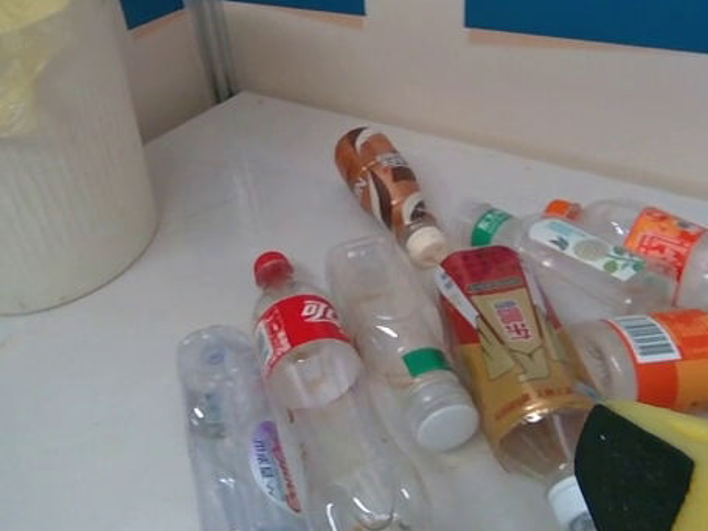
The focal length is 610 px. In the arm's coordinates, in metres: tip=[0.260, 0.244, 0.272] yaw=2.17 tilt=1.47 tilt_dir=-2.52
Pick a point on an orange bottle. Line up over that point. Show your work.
Orange bottle: at (693, 365)
Where the gripper would land: below the image
Gap right in the image ≈ 0.199 m
Gap up in the image ≈ 0.174 m
Image right, in the arm's axes = (cos(yaw), sin(yaw)) = (cos(2.17), sin(2.17)) = (-0.564, 0.826)
Image up, in the arm's axes = (-sin(yaw), cos(yaw)) = (-0.826, -0.564)
Move = gap right × image right + gap up × image up = 0.199 × (-0.564, 0.826) + 0.174 × (-0.826, -0.564) = (-0.256, 0.066) m
New position = tip + move = (0.260, 0.244) + (-0.256, 0.066) = (0.004, 0.310) m
Distance to move = √((-0.256)² + 0.066²) = 0.264 m
Already lined up (within 0.02 m)? 0.264 ≥ 0.02, so no
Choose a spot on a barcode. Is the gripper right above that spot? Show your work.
Barcode: at (646, 337)
Where the gripper would land: below the image
Gap right in the image ≈ 0.180 m
Gap up in the image ≈ 0.189 m
Image right, in the arm's axes = (cos(yaw), sin(yaw)) = (cos(2.17), sin(2.17)) = (-0.564, 0.826)
Image up, in the arm's axes = (-sin(yaw), cos(yaw)) = (-0.826, -0.564)
Move = gap right × image right + gap up × image up = 0.180 × (-0.564, 0.826) + 0.189 × (-0.826, -0.564) = (-0.258, 0.042) m
New position = tip + move = (0.260, 0.244) + (-0.258, 0.042) = (0.002, 0.286) m
Distance to move = √((-0.258)² + 0.042²) = 0.261 m
Lined up (within 0.02 m)? 0.261 ≥ 0.02, so no
